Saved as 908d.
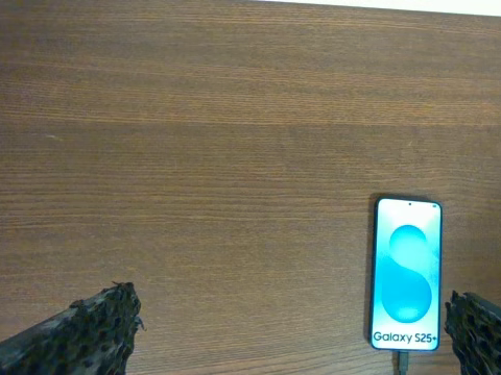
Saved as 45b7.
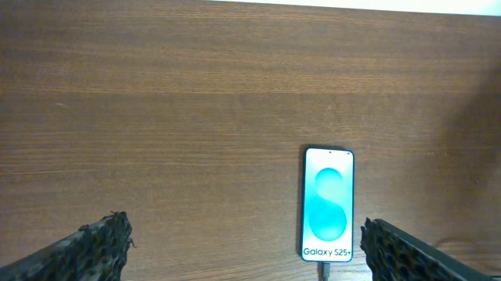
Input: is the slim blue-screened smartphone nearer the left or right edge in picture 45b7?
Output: right
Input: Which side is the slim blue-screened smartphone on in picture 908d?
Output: right
